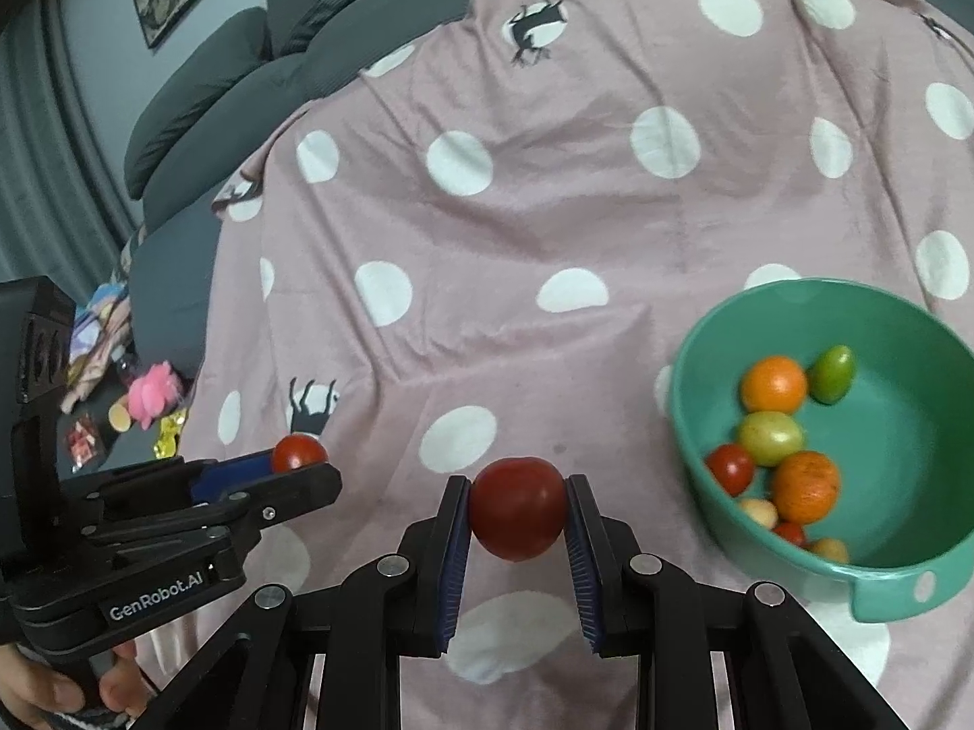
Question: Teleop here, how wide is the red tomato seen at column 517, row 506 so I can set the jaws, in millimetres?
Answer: Probably around 26 millimetres.

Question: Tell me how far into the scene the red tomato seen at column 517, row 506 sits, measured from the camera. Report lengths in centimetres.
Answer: Close to 10.3 centimetres.

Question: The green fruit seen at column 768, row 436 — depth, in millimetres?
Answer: 207 millimetres.

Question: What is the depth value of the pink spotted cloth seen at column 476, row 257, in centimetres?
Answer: It's 41.5 centimetres away.

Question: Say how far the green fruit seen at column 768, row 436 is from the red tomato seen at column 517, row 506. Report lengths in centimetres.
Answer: Approximately 17.8 centimetres.

